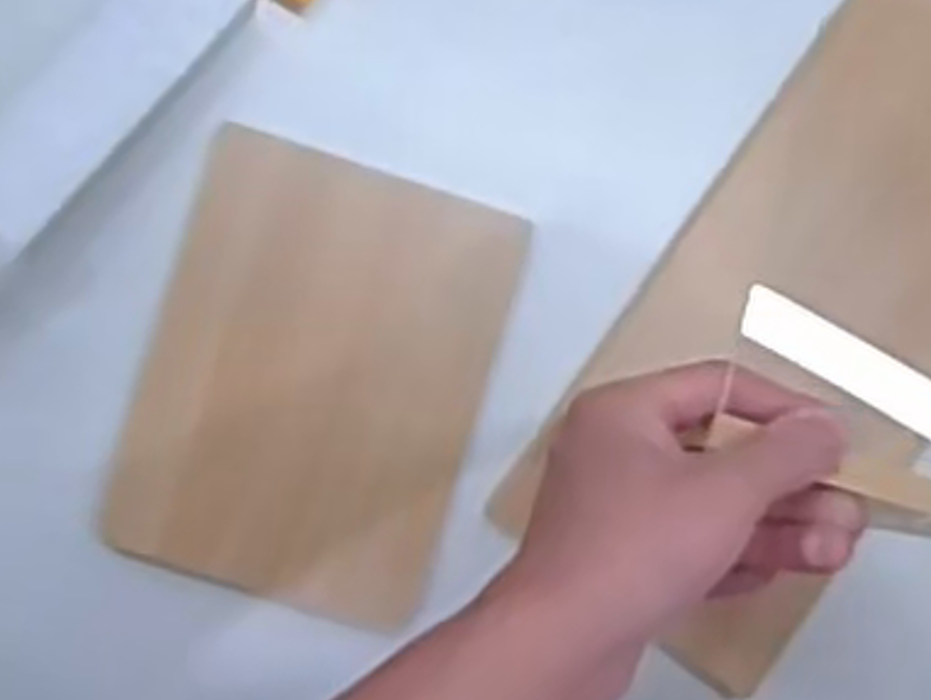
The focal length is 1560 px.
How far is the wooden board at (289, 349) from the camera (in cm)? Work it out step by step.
Edge pixels: (382, 173), (249, 598)
Physical size: about 20.9 cm
Size in the image = sqrt((382 - 249)^2 + (598 - 173)^2) = 445 px
Distance from the camera = focal length * physical size / size in the image = 1560 * 20.9 / 445 = 73.3 cm
